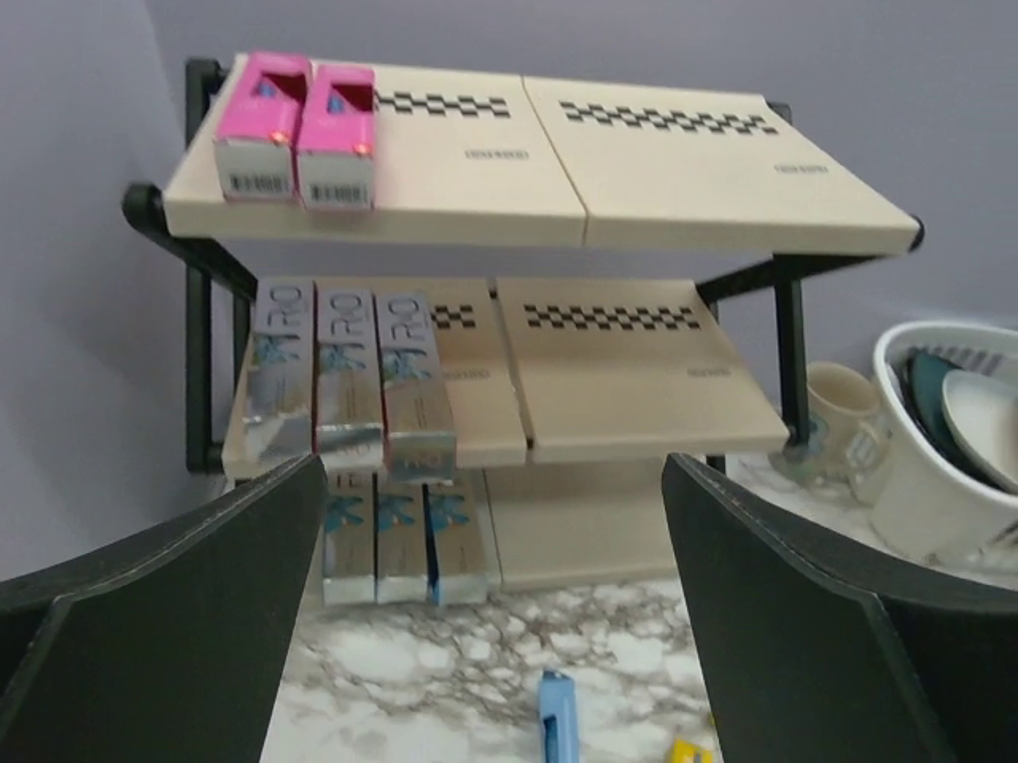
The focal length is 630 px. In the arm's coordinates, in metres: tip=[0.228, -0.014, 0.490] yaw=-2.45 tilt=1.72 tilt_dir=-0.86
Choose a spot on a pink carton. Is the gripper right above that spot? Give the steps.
Pink carton: at (260, 126)
Spot straight below the gripper: (469, 581)
Offset right in the image ≈ -0.122 m
Offset up in the image ≈ 0.222 m
Image right, in the arm's axes = (cos(yaw), sin(yaw)) = (cos(-2.45), sin(-2.45)) = (-0.770, -0.638)
Image up, in the arm's axes = (-sin(yaw), cos(yaw)) = (0.638, -0.770)
Move = offset right * image right + offset up * image up = -0.122 * (-0.770, -0.638) + 0.222 * (0.638, -0.770) = (0.236, -0.093) m
Goal = tip + move = (0.228, -0.014) + (0.236, -0.093) = (0.464, -0.107) m
Length of the move = sqrt(0.236^2 + (-0.093)^2) = 0.254 m
Lined up (within 0.02 m)? 0.254 >= 0.02, so no
